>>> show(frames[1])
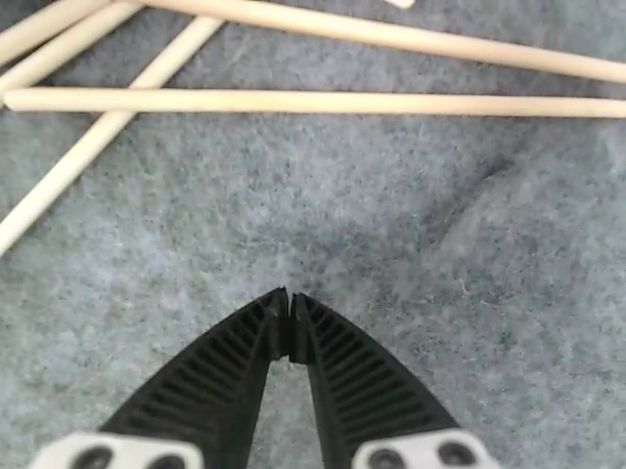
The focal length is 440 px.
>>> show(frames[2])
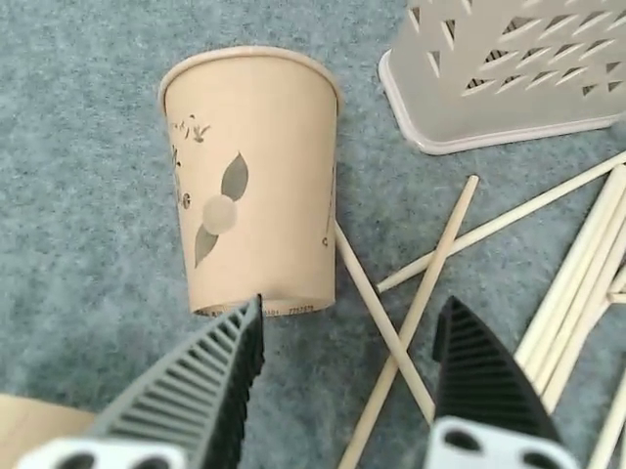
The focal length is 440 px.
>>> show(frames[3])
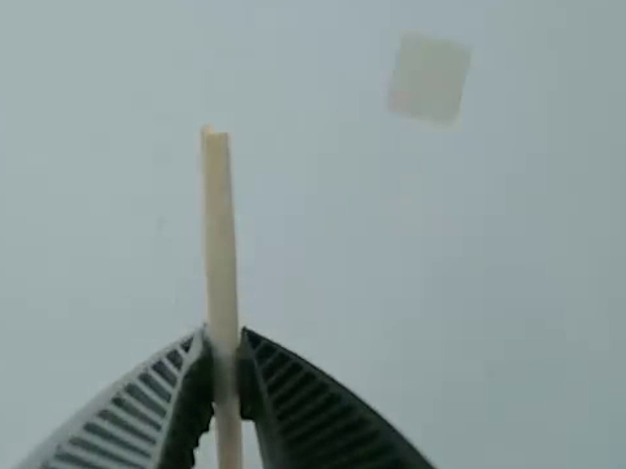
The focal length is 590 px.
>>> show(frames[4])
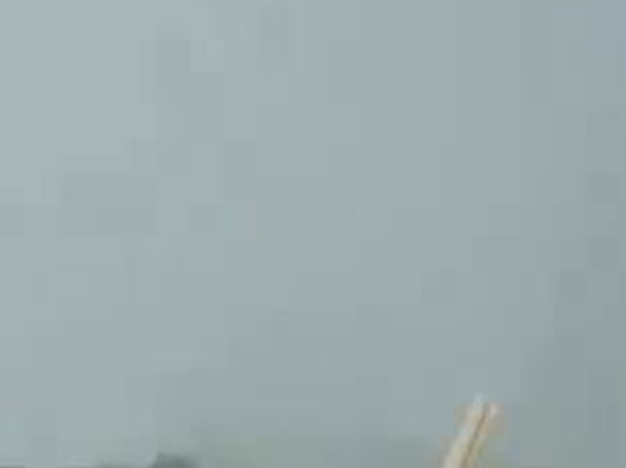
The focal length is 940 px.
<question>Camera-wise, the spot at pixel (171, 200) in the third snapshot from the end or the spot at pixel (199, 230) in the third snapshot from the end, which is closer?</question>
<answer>the spot at pixel (199, 230) in the third snapshot from the end</answer>
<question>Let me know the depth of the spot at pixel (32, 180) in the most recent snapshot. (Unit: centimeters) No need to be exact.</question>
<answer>45 centimeters</answer>
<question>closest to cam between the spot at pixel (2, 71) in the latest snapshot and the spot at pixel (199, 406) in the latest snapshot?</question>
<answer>the spot at pixel (2, 71) in the latest snapshot</answer>
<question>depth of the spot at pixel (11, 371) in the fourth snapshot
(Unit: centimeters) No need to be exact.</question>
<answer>50 centimeters</answer>
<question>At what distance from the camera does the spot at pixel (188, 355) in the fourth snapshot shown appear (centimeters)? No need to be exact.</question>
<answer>51 centimeters</answer>
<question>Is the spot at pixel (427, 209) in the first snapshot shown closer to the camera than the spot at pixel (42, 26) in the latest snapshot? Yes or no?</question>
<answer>yes</answer>
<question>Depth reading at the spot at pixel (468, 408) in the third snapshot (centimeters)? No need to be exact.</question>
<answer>51 centimeters</answer>
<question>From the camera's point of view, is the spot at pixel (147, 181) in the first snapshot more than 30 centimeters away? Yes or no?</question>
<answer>no</answer>
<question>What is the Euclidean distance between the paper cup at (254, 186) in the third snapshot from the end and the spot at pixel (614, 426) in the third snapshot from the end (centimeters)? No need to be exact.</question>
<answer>17 centimeters</answer>
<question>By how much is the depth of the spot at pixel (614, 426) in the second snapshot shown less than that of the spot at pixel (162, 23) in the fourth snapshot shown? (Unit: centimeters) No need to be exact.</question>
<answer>24 centimeters</answer>
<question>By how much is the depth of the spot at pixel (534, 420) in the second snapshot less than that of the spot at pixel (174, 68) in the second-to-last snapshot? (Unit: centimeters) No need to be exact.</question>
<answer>28 centimeters</answer>
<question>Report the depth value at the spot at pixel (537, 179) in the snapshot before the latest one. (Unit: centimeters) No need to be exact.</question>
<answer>45 centimeters</answer>
